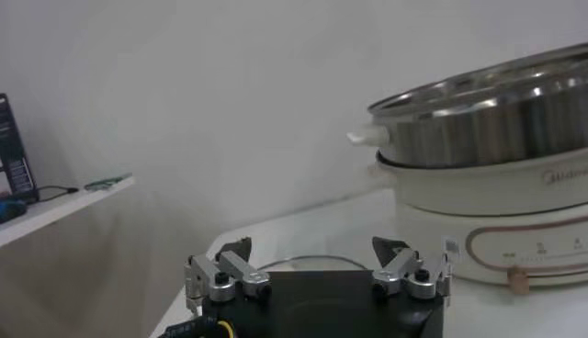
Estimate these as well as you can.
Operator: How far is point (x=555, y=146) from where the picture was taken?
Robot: 26.4 cm
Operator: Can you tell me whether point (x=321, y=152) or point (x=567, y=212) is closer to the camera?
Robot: point (x=567, y=212)
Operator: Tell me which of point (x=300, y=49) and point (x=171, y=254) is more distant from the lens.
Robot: point (x=171, y=254)
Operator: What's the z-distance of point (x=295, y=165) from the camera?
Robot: 73.9 cm
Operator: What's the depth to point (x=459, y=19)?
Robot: 63.8 cm
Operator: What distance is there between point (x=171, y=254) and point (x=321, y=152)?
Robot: 48.8 cm
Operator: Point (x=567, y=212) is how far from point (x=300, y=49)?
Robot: 56.4 cm
